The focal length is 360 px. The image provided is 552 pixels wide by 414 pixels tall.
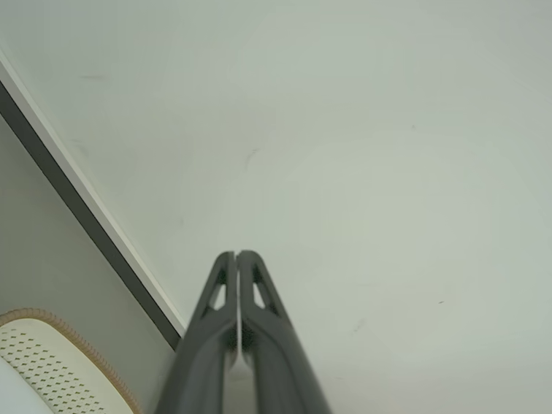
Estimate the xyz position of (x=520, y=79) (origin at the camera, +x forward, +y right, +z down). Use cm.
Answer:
(52.4, 32.7, -17.1)

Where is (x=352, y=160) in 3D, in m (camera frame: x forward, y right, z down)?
(0.587, 0.119, -0.073)

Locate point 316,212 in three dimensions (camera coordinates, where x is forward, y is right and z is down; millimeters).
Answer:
(634, 69, 9)

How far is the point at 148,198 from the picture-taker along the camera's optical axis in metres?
0.635

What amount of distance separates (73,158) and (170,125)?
20.0 centimetres

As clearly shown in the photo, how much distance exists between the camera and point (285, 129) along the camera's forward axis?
56.8 cm

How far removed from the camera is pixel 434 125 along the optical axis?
21.96 inches

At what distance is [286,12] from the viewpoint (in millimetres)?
495

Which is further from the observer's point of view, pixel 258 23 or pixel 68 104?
pixel 68 104

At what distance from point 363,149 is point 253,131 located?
173 mm

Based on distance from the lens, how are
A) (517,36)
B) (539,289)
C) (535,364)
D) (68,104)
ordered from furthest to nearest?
(535,364) → (539,289) → (68,104) → (517,36)

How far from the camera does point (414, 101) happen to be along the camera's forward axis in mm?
544

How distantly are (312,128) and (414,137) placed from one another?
15.2 cm

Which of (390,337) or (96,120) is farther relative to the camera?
(390,337)

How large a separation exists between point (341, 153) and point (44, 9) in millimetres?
496

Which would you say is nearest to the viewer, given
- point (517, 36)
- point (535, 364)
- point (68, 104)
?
point (517, 36)

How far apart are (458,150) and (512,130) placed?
73 millimetres

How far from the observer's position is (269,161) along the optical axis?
0.593 metres

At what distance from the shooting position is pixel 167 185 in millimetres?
622

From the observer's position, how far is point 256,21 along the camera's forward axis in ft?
1.639

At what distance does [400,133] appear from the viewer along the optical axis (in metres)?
0.566

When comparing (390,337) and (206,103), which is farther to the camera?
(390,337)

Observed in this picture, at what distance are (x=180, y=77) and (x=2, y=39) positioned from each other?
0.956ft
